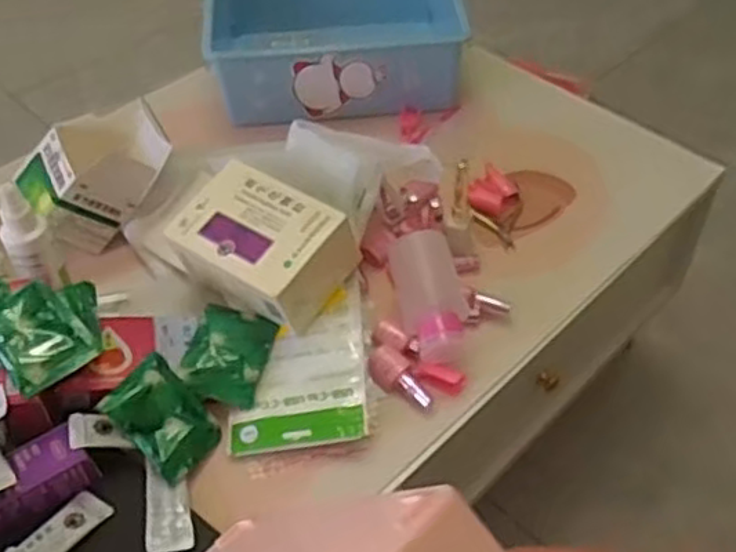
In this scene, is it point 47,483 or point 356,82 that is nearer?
point 47,483

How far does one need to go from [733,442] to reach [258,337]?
2.126ft

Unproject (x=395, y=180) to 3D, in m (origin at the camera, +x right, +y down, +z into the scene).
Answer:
(0.030, -0.105, 0.881)

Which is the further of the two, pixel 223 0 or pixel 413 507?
pixel 223 0

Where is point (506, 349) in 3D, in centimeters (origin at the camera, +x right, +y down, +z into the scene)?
(13.1, 7.0, 76.6)

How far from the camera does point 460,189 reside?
0.810 metres

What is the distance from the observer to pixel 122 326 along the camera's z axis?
0.724 meters

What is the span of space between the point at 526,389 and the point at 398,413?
1.038 feet

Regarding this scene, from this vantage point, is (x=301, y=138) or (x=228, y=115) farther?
(x=228, y=115)

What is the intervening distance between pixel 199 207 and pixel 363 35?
0.521 meters

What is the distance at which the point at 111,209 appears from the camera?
82.5cm

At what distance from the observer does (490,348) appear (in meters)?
0.769

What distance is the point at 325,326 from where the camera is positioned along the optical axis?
2.442 ft

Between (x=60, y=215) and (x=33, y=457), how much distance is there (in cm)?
27.1

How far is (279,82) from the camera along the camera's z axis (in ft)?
3.086

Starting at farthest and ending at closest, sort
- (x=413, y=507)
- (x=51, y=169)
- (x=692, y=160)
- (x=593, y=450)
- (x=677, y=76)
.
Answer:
(x=677, y=76)
(x=593, y=450)
(x=692, y=160)
(x=51, y=169)
(x=413, y=507)

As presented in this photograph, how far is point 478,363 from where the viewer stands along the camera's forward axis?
758mm

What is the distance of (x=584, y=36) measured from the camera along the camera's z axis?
202.2 cm

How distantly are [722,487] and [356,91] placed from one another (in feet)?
2.155

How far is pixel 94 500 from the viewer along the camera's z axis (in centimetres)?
65.2

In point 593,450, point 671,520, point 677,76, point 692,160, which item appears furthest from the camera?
point 677,76

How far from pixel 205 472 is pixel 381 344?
0.194 metres

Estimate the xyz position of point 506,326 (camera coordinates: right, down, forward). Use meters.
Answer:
(0.133, 0.048, 0.777)
